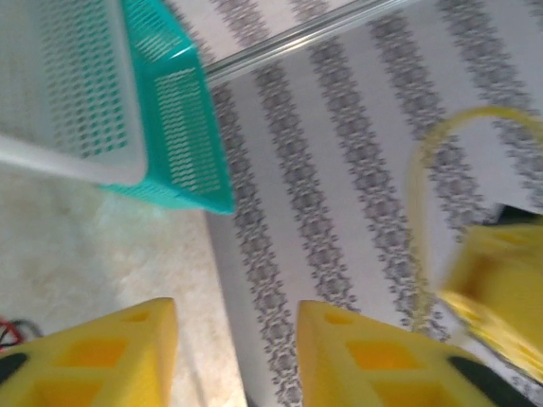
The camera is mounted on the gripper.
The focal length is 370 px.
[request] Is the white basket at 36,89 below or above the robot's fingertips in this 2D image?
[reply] In the 2D image, the white basket at 36,89 is above the robot's fingertips.
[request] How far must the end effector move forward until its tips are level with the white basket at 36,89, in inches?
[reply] Measured along the approach axis, the fingertips are short of the white basket at 36,89 by 13.7 in.
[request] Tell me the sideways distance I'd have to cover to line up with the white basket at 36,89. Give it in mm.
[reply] The sideways correction needed to align the end effector with the white basket at 36,89 is 224 mm to the left.
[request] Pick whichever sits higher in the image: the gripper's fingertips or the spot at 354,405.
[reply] In the image, the gripper's fingertips appear higher than the spot at 354,405.
